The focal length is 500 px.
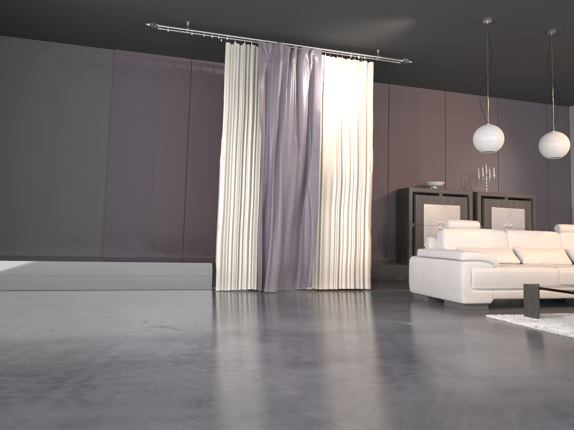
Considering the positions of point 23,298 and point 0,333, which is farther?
point 23,298

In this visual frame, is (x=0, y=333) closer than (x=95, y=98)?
Yes

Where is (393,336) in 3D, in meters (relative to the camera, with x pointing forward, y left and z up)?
(3.20, -0.69, -0.94)

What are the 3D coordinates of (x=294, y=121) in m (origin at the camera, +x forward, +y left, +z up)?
(5.76, -0.08, 0.80)

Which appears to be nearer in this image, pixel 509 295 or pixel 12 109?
pixel 509 295

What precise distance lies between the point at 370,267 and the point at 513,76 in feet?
11.7

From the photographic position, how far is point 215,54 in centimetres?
659

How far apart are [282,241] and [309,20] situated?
2466 millimetres

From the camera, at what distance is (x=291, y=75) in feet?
18.9

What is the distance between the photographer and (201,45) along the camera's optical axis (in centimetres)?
629

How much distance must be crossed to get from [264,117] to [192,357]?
3.60 m

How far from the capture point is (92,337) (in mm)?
2921

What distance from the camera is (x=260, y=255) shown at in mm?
5547

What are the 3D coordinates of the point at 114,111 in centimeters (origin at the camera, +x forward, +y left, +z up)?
(643, 224, 103)

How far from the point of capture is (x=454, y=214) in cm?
732

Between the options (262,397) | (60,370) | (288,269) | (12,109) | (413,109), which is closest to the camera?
(262,397)

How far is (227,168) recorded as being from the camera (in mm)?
5654

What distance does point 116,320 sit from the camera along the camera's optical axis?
3508 millimetres

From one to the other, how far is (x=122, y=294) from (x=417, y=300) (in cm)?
298

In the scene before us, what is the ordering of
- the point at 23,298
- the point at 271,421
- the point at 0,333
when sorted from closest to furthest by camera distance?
the point at 271,421 < the point at 0,333 < the point at 23,298

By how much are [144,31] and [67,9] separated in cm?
86

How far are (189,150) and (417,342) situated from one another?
4.45 metres

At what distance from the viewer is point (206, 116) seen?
6.78m
